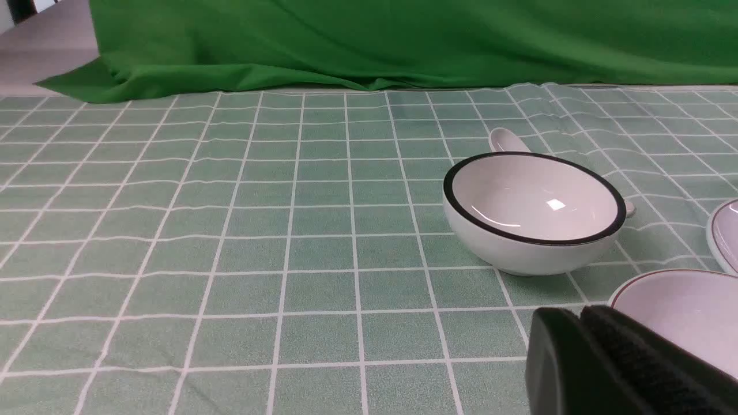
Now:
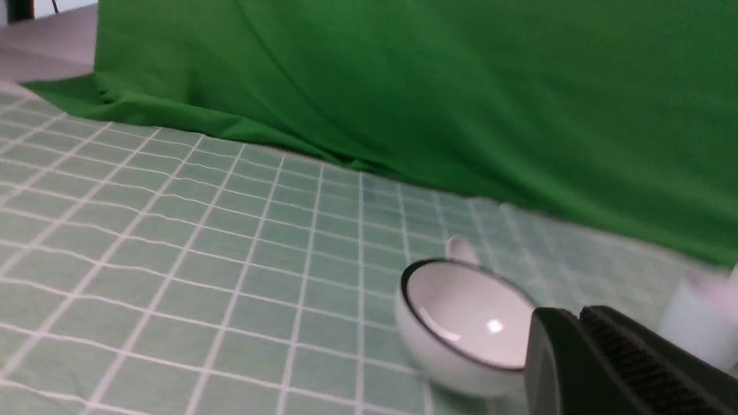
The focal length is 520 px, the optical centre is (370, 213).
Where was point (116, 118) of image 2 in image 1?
[134, 95]
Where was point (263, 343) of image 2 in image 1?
[327, 278]
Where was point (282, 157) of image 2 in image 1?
[303, 95]
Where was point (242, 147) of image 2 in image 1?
[261, 95]
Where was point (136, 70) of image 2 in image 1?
[137, 44]
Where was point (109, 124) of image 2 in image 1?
[129, 104]
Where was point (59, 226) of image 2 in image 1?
[109, 214]
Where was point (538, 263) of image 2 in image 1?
[591, 134]
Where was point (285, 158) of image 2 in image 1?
[305, 95]
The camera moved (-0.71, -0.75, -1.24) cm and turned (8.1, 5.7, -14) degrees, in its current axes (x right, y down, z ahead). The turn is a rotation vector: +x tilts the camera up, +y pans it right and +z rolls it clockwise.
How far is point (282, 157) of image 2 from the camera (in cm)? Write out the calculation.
Match in image 1: (303, 95)
Lens distortion: small
Without the rotation = (303, 95) rotated by (-8.1, -5.7, 14) degrees = (274, 150)
Disparity in x = 274 − 282 = -8 px, too small to triangulate
Depth by eye ≈ 61.7 cm
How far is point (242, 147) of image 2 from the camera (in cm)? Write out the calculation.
Match in image 1: (261, 95)
Lens distortion: small
Without the rotation = (261, 95) rotated by (-8.1, -5.7, 14) degrees = (233, 139)
Disparity in x = 233 − 242 = -9 px, too small to triangulate
Depth by eye ≈ 60.8 cm
